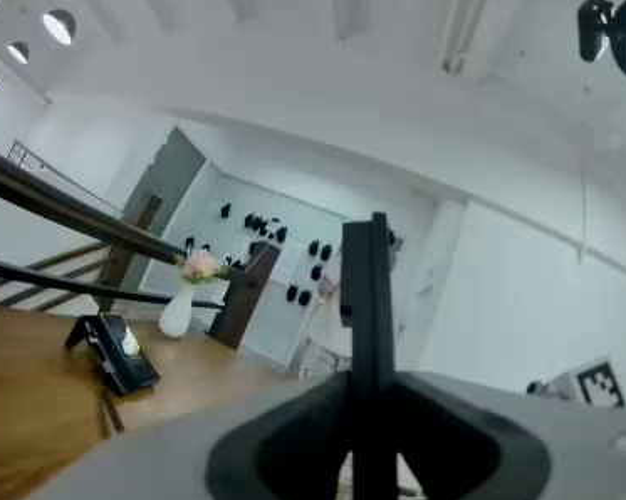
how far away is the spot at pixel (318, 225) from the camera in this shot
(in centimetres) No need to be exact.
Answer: Approximately 463 centimetres.
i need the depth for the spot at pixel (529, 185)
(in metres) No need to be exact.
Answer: The depth is 1.87 metres.
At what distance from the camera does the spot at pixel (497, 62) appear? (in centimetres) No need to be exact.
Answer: Estimated at 198 centimetres.
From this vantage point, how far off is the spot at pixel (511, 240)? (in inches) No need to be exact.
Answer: Approximately 72 inches.
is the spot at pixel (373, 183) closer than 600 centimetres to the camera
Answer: Yes.
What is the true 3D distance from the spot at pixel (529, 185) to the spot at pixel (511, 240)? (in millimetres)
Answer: It comes to 648 millimetres.
